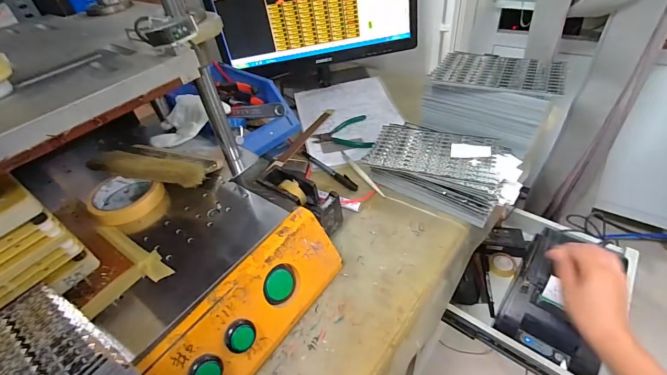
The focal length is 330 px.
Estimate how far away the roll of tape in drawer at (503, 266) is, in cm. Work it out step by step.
Edge pixels: (489, 265), (517, 265)
Actual size across the view ≈ 5.7 cm
Size in the image = 517 - 489 = 28 px
Distance = focal length · actual size / size in the image = 330 · 5.7 / 28 = 67.2 cm
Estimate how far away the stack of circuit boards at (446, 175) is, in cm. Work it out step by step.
Edge pixels: (377, 135), (517, 196)
Actual size across the view ≈ 24.9 cm
Size in the image = √((517 - 377)² + (196 - 135)²) = 153 px
Distance = focal length · actual size / size in the image = 330 · 24.9 / 153 = 53.7 cm
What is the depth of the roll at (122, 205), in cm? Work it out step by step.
Edge pixels: (85, 203), (170, 203)
Actual size across the view ≈ 12.1 cm
Size in the image = 170 - 85 = 85 px
Distance = focal length · actual size / size in the image = 330 · 12.1 / 85 = 47.0 cm
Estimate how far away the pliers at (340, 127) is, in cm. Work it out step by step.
Edge pixels: (314, 135), (364, 120)
Actual size across the view ≈ 10.6 cm
Size in the image = √((364 - 314)² + (135 - 120)²) = 52 px
Distance = focal length · actual size / size in the image = 330 · 10.6 / 52 = 67.3 cm
